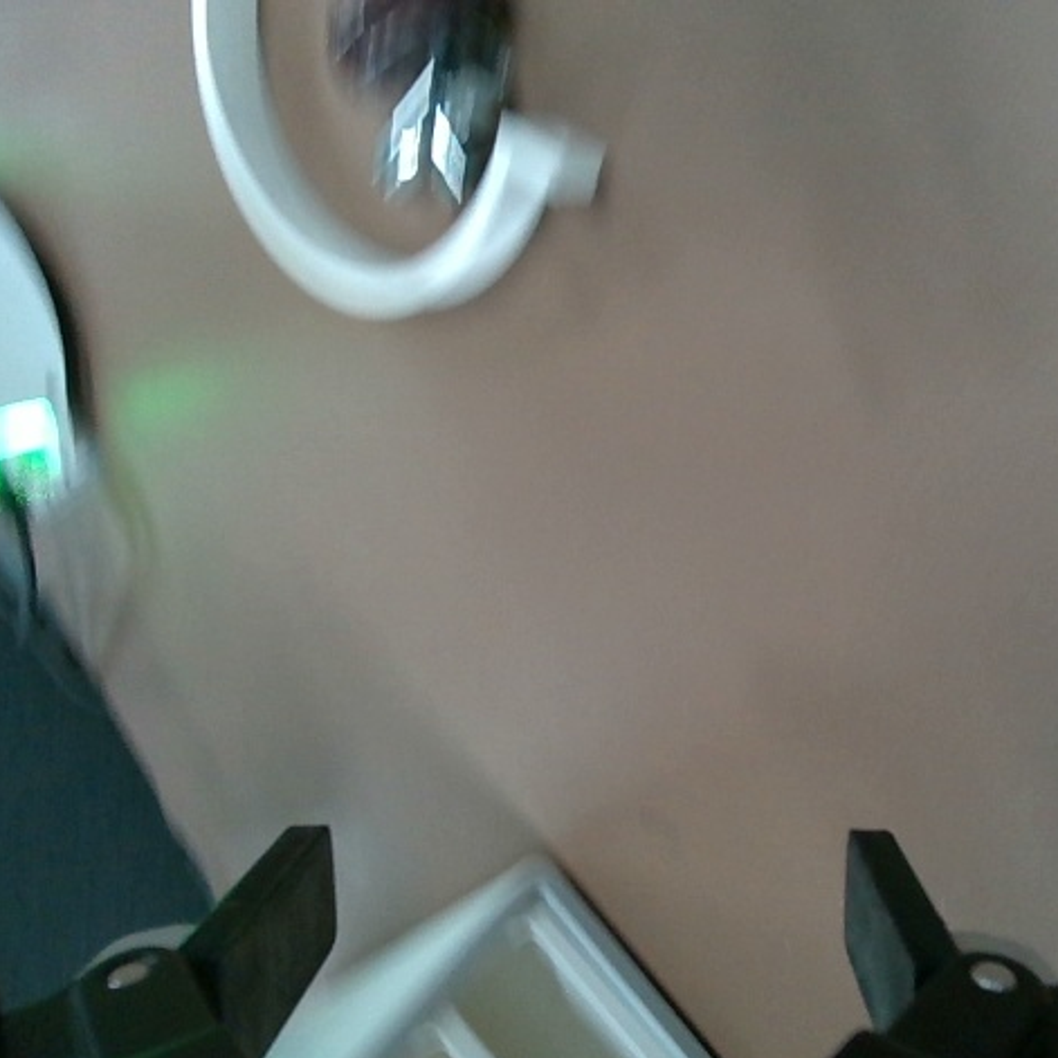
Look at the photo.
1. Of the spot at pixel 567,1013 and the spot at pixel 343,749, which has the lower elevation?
spot at pixel 343,749
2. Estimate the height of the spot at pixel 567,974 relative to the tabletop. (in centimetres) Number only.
2.9
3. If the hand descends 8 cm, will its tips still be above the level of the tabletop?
yes
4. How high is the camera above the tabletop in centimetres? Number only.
25.9
